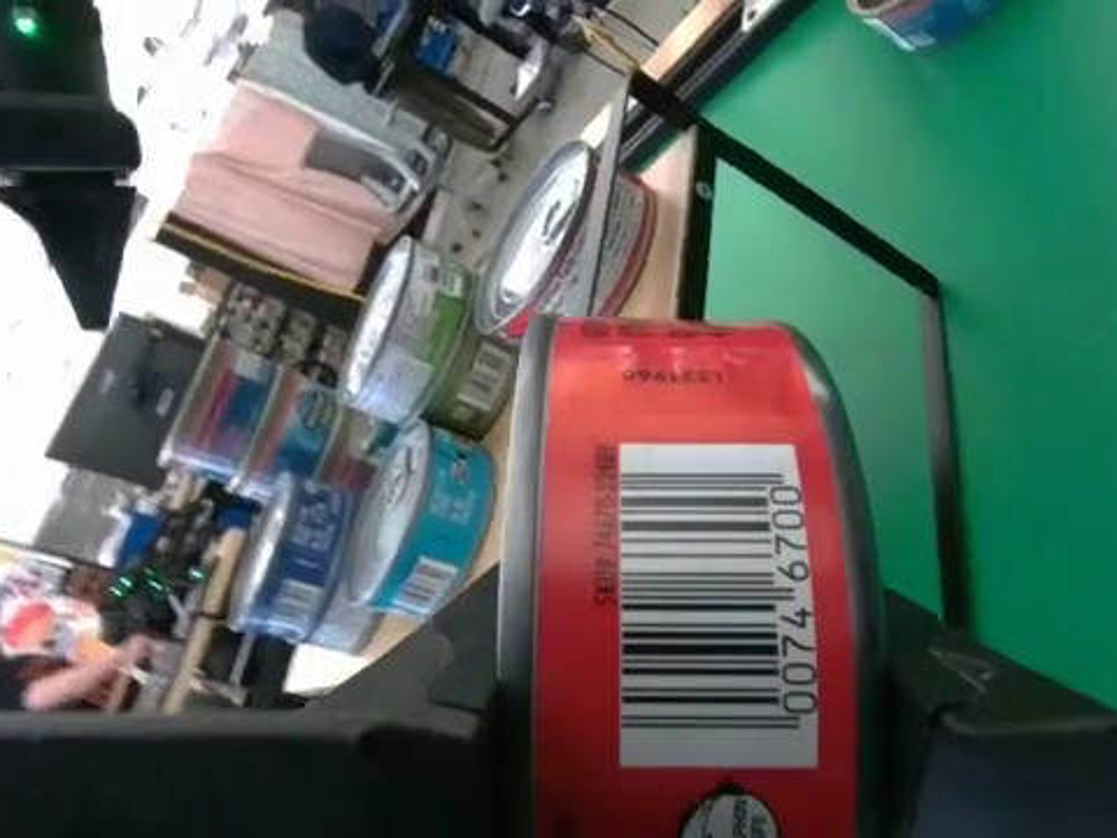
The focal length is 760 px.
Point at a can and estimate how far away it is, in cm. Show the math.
Position in the image: (682, 571)
Opposite edges: (501, 576), (876, 576)
Span in pixels = 876 − 501 = 375 px
Actual span ≈ 3.3 cm
Distance = focal length × actual span / span in pixels = 760 × 3.3 / 375 = 6.7 cm
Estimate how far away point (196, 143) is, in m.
4.298
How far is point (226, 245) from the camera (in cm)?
433.0
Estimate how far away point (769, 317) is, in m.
0.456
